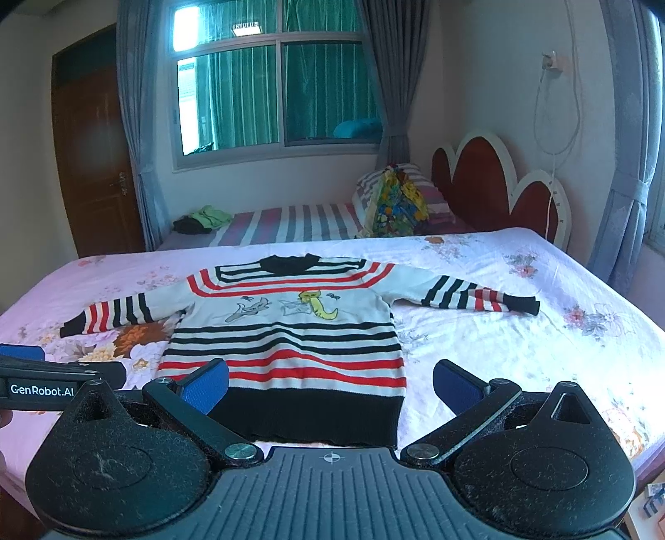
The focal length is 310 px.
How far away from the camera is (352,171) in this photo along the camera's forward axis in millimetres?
2177

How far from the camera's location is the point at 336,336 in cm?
54.3

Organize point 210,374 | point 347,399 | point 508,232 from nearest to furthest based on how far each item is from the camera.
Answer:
point 210,374 → point 347,399 → point 508,232

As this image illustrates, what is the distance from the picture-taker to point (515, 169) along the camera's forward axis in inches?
50.28

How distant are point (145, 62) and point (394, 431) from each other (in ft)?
8.255

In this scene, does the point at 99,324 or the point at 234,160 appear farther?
the point at 234,160

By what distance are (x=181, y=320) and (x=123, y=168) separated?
6.975 feet

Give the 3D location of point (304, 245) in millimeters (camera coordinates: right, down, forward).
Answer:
(-89, -129, 939)

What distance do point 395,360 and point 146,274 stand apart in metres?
0.748

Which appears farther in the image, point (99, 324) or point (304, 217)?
point (304, 217)

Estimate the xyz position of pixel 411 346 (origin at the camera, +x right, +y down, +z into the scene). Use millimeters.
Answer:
(135, 101, 514)

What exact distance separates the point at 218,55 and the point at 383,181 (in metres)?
1.575

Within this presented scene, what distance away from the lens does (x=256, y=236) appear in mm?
1764

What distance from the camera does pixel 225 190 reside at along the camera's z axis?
2.110 m

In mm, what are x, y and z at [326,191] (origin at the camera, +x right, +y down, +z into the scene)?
(-45, -710, 2219)

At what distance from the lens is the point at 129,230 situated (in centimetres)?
211.0

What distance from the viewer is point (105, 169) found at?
6.104 ft

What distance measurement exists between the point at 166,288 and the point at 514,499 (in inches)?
31.45

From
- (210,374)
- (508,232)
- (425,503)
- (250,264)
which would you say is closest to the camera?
(425,503)

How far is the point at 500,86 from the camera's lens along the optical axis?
1.238 metres

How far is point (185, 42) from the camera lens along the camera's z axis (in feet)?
5.185

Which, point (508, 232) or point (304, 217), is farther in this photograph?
point (304, 217)

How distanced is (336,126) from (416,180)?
83.0 cm
